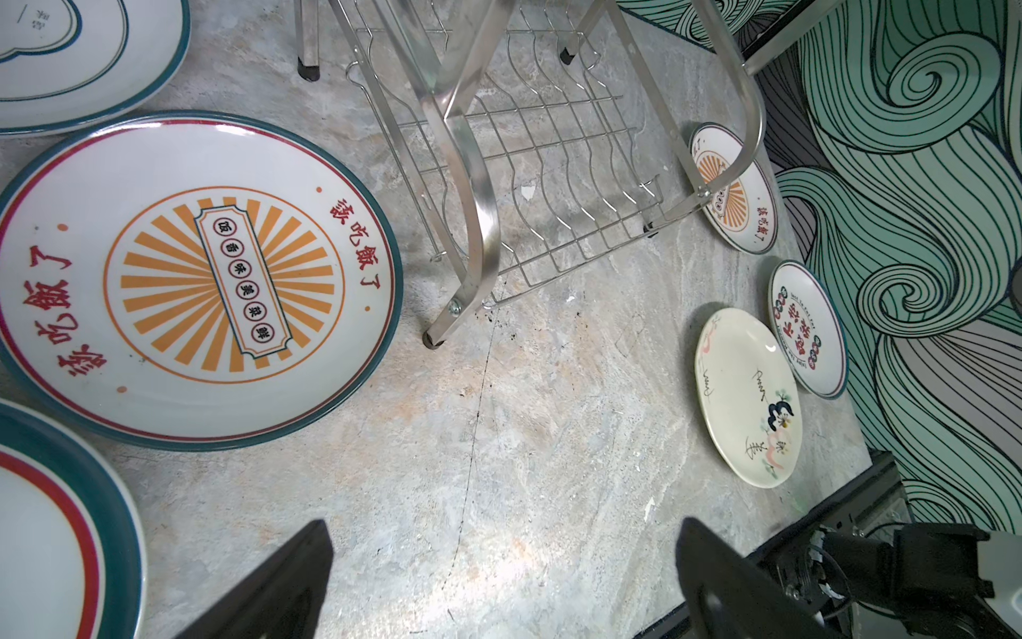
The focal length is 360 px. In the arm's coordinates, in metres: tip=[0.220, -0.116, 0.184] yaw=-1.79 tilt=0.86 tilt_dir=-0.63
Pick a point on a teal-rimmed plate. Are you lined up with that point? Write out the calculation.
Teal-rimmed plate: at (93, 513)
Spot straight below the gripper: (389, 481)
Offset right in the picture ~ -0.142 m
Offset up in the picture ~ -0.007 m
Picture right, in the arm's axes = (cos(yaw), sin(yaw)) = (cos(-1.79), sin(-1.79)) = (-0.217, -0.976)
Picture up, in the arm's axes = (-sin(yaw), cos(yaw)) = (0.976, -0.217)
Move = offset right * picture right + offset up * picture up = -0.142 * (-0.217, -0.976) + (-0.007) * (0.976, -0.217) = (0.024, 0.140) m
Goal = tip + move = (0.220, -0.116) + (0.024, 0.140) = (0.244, 0.024) m
Length of the move = sqrt(0.024**2 + 0.140**2) = 0.142 m
Lined up (within 0.02 m)? 0.142 >= 0.02, so no
